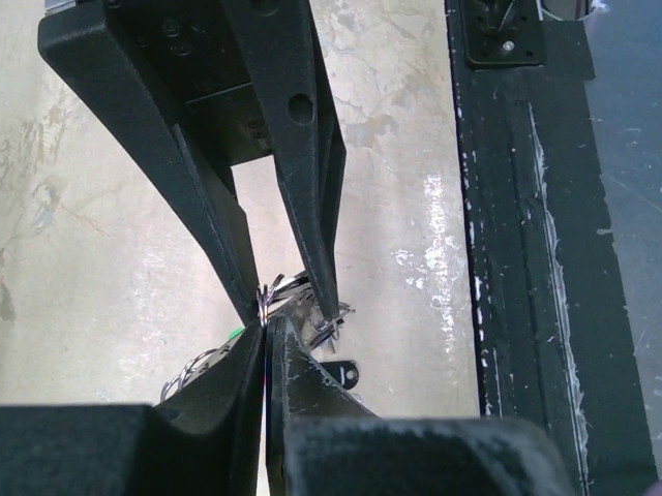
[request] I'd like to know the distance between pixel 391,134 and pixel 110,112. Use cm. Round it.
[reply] 30 cm.
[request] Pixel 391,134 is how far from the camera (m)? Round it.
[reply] 0.40 m.
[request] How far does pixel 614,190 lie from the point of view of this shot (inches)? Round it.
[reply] 15 in.
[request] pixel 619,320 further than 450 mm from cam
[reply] No.
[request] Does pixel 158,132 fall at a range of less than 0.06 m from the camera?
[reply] No.
